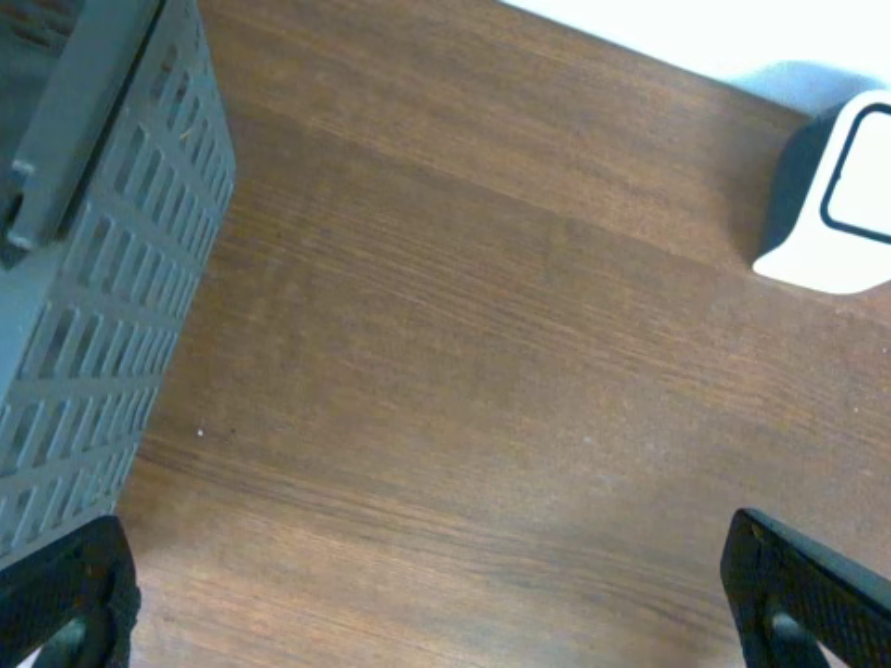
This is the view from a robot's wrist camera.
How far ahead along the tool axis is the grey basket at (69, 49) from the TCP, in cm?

The forward distance from the fingertips along the approach axis to the grey basket at (69, 49) is 12.2 cm.

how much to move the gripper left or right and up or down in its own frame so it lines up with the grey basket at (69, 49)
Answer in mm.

In the gripper frame, pointing the fingers straight at the grey basket at (69, 49) calls for a shift of 106 mm to the left and 71 mm up.

